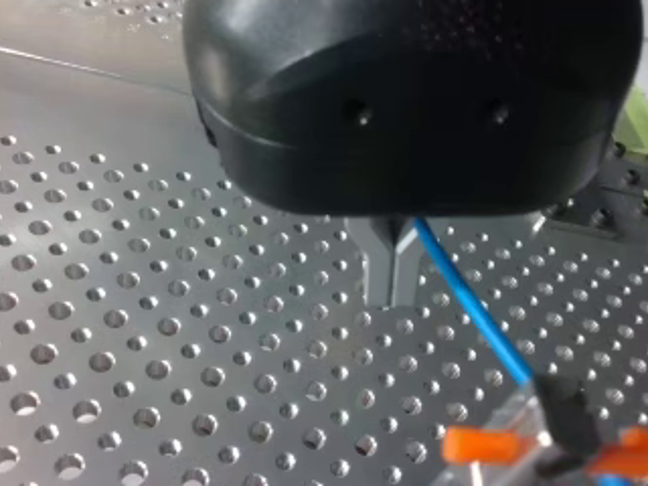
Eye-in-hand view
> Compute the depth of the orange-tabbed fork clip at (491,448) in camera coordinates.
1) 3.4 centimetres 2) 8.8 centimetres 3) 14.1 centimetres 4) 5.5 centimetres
4)
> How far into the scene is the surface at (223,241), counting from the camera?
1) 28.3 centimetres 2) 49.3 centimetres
1)
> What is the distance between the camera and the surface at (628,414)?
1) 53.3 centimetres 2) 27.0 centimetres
2)
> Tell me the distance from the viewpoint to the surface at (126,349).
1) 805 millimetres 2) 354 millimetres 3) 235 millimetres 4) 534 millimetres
3)
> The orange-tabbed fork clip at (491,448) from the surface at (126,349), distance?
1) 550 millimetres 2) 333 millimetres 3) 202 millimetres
3)
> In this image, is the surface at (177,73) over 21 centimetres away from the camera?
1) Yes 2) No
1)
